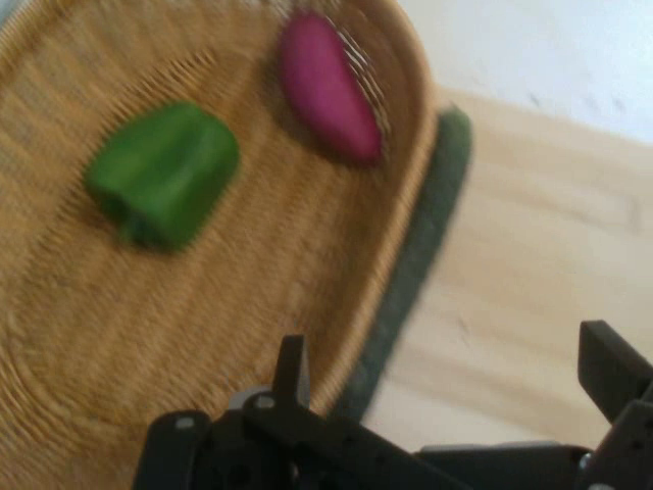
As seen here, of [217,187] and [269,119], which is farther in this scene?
[269,119]

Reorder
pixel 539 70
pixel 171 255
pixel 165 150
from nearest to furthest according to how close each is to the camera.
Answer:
1. pixel 165 150
2. pixel 171 255
3. pixel 539 70

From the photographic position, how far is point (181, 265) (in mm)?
383

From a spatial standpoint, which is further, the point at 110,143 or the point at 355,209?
the point at 355,209

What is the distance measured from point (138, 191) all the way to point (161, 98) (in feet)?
0.378

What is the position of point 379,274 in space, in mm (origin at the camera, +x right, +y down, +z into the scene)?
(27, 15, 317)

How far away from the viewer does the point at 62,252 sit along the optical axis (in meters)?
0.384

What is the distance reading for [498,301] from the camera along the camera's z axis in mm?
380

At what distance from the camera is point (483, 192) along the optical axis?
40.4cm

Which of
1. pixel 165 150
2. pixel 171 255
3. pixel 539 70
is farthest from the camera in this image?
pixel 539 70

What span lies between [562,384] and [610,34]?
254 mm

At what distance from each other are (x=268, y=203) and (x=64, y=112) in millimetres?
143

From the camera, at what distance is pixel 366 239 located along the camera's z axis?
37.3 centimetres

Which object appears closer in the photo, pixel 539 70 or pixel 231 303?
pixel 231 303

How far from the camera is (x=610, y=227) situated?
396 millimetres

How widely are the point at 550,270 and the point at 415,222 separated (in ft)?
0.314

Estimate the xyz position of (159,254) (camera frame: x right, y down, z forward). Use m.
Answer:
(-0.104, 0.007, 0.385)

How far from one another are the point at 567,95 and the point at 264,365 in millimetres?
274

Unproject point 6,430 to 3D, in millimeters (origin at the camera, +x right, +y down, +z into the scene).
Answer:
(-176, 102, 342)

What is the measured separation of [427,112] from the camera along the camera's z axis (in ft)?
1.128

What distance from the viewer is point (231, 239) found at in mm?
389

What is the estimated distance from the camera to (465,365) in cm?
36.7

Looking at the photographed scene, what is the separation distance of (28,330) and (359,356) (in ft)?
0.650
